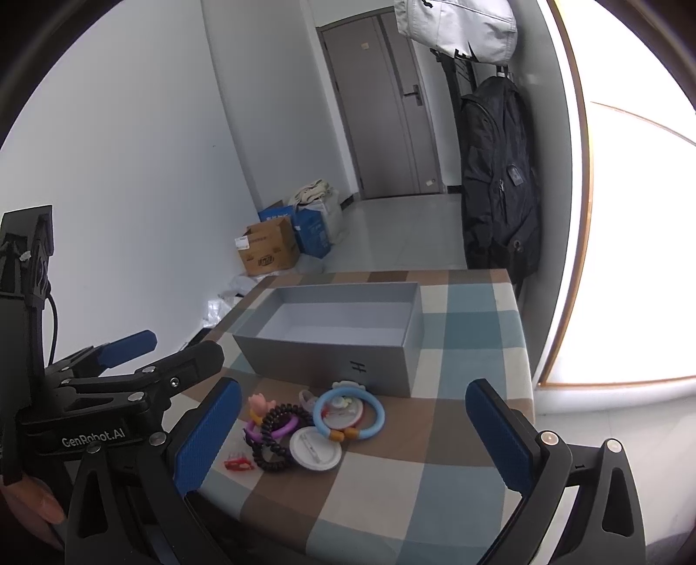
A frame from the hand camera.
Query: Is the spot at [227, 251] less than 2 m out from the lens?
(A) Yes (B) No
Result: A
Query: Looking at this photo, would you say the spot at [559, 327] is nearer to the camera than the spot at [255, 513]?
(A) No (B) Yes
Result: A
Query: What distance separates the spot at [237, 230] from the camera?
(A) 1.285 m (B) 2.121 m
Result: A
Query: Depth ordering question: the spot at [239, 454] in front of the spot at [323, 232] relative to the camera?
(A) No (B) Yes
Result: B
Query: What's the 3D distance the spot at [237, 230] to the spot at [239, 454]?
(A) 2.394 m (B) 1.307 m (C) 0.714 m (D) 0.390 m
Result: B
Query: Please report the distance between the lens and the spot at [201, 316].
(A) 0.567 m (B) 4.239 m (C) 2.168 m (D) 1.109 m
Result: D
